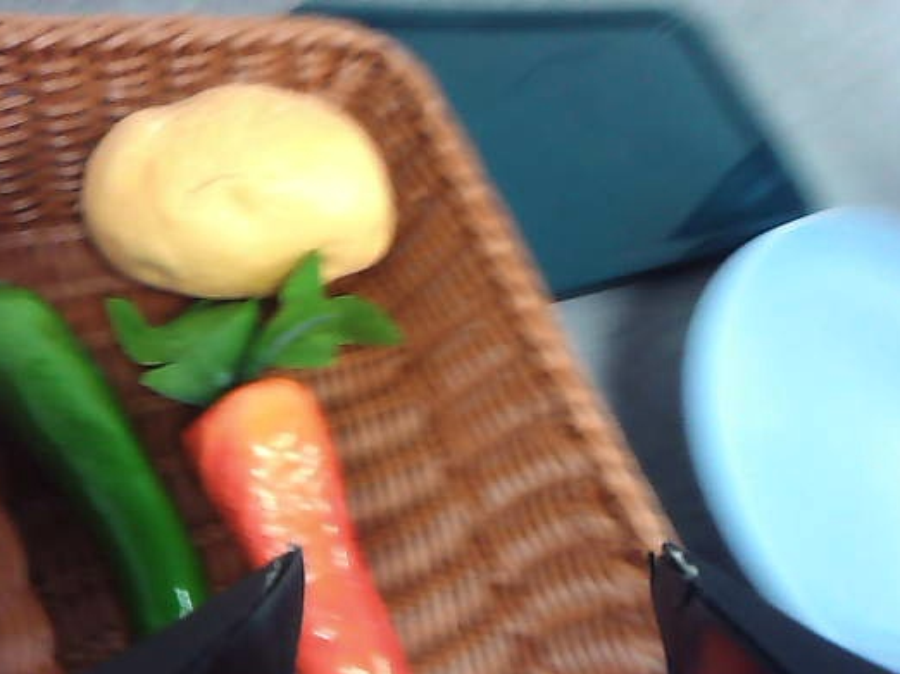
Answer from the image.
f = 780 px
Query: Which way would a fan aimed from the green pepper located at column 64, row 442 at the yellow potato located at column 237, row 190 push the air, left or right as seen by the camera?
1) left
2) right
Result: 2) right
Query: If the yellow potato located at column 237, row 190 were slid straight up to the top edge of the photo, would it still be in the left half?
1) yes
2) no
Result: 1) yes
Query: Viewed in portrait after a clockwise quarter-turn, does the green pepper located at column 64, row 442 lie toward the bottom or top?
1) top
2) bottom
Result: 1) top
